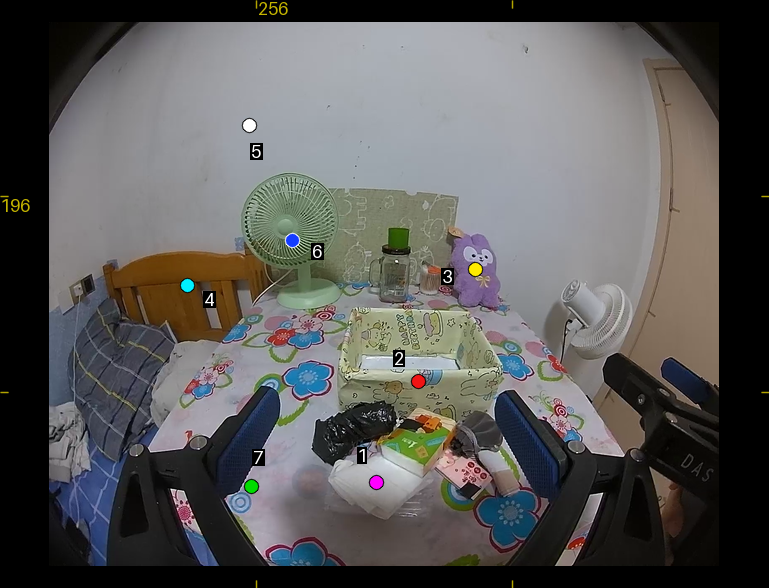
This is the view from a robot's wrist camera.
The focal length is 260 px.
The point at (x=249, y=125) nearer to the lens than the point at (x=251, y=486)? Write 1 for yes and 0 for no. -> 0
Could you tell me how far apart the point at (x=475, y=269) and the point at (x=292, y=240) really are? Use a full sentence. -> Taking depth into account, the point at (x=475, y=269) and the point at (x=292, y=240) are 46.6 cm apart.
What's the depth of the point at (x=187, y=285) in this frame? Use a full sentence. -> From the look of it, the point at (x=187, y=285) is 71.9 cm from the camera.
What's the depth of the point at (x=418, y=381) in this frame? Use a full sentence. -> In this image, the depth of the point at (x=418, y=381) is roughly 27.7 cm.
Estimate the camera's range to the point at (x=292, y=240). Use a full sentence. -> The range from the camera to the point at (x=292, y=240) is 49.5 cm.
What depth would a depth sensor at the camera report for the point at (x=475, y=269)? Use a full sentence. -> The distance from the camera to the point at (x=475, y=269) is 65.6 cm.
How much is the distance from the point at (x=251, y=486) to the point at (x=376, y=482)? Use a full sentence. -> The real-world distance between the point at (x=251, y=486) and the point at (x=376, y=482) is approximately 15.1 cm.
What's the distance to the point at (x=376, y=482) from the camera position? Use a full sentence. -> The camera sees the point at (x=376, y=482) at a depth of 20.2 cm.
